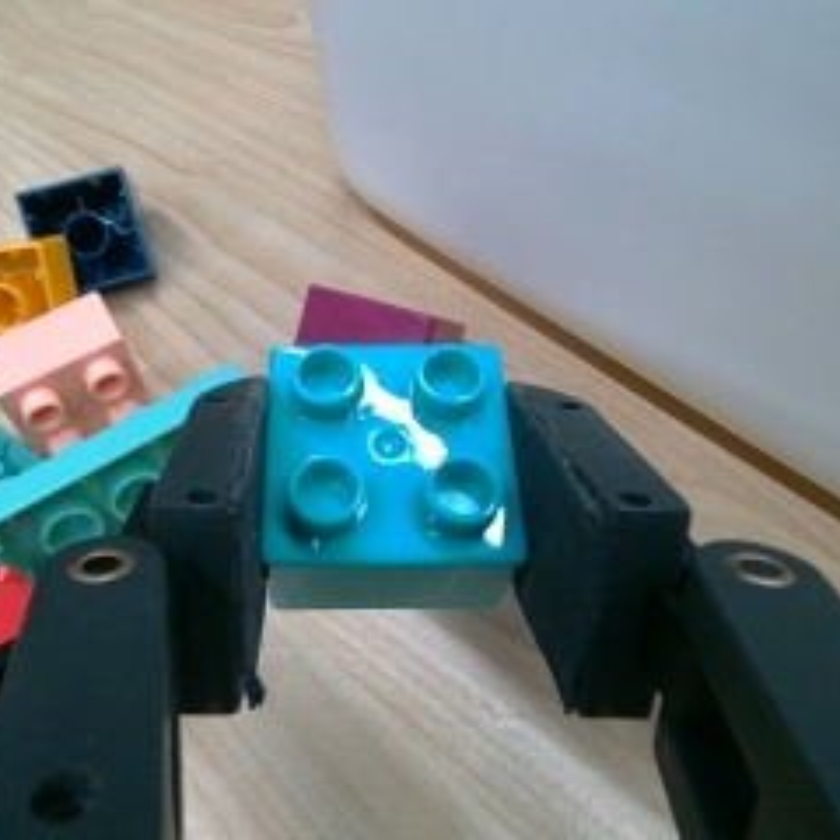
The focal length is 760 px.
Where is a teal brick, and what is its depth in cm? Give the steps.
Position in the image: (383, 474)
Opposite edges: (395, 344), (395, 607)
Span in pixels = 607 - 344 = 263 px
Actual span ≈ 3.8 cm
Distance from the camera = focal length * actual span / span in pixels = 760 * 3.8 / 263 = 11.0 cm
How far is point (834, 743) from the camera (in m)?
0.052
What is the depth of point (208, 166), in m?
0.264
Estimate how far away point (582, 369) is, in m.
0.193
